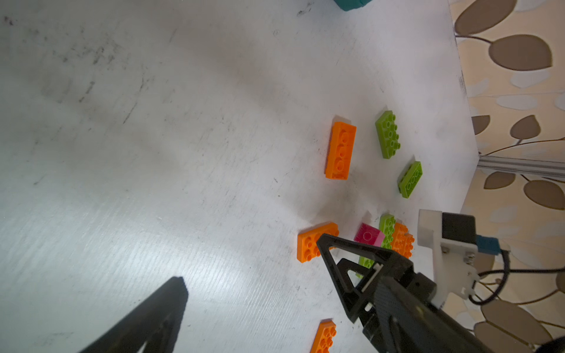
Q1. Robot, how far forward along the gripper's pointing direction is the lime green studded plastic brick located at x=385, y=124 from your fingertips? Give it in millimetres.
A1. 222

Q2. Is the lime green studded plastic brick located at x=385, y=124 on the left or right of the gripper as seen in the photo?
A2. right

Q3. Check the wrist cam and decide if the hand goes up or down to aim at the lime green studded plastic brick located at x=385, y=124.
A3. up

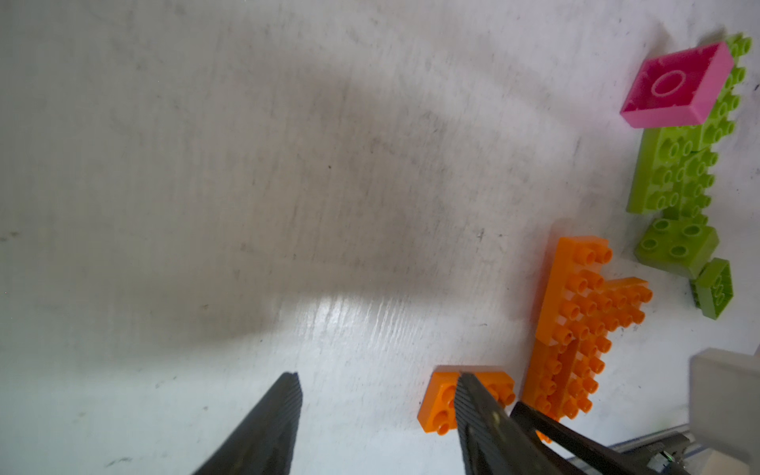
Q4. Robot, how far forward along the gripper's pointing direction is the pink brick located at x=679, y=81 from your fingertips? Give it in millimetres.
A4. 101

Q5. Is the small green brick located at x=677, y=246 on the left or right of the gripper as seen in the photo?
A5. right

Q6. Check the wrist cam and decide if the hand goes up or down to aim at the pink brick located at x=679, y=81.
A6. up

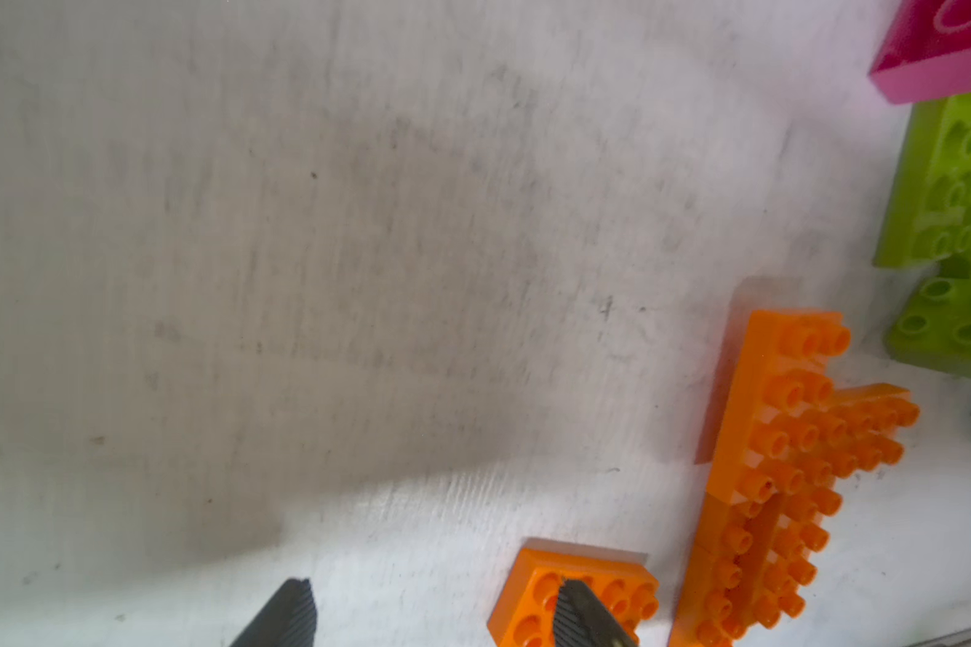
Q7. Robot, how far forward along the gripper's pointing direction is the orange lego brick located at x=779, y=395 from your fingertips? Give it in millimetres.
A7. 52

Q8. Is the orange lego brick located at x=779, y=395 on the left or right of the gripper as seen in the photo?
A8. right

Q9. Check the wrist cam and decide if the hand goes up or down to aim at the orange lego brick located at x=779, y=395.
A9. up

